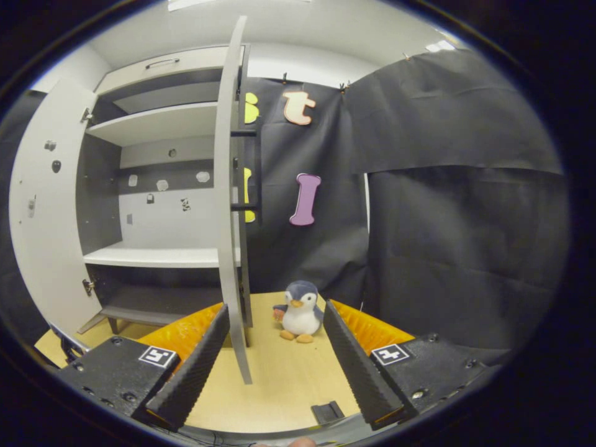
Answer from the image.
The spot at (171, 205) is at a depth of 63.0 centimeters.
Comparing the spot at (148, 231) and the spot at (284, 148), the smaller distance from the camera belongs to the spot at (148, 231).
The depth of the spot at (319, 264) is 113.7 centimeters.
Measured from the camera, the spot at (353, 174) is 109.7 centimeters away.
